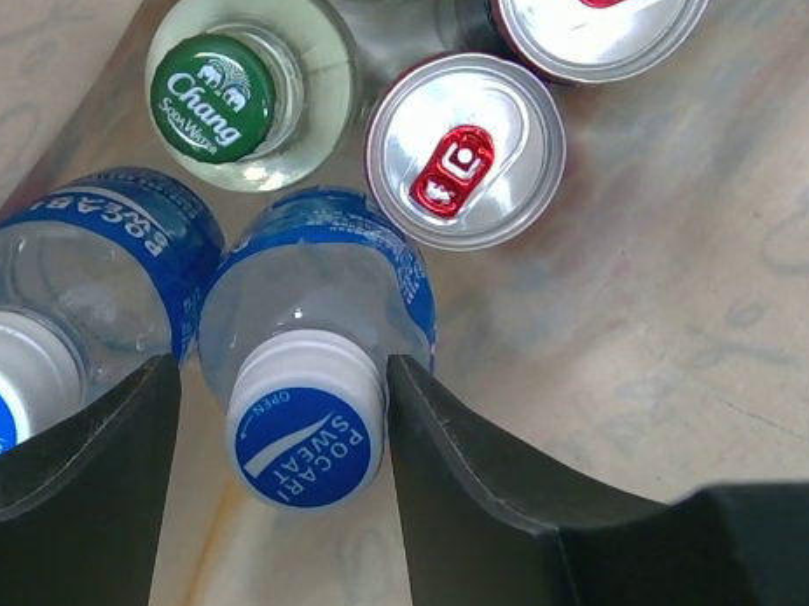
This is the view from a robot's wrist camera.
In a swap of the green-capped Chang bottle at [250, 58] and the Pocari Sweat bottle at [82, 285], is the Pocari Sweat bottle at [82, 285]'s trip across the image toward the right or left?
right

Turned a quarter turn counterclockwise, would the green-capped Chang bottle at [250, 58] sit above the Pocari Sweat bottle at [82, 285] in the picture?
yes

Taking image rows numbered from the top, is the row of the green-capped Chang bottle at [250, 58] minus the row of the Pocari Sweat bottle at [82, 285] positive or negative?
negative

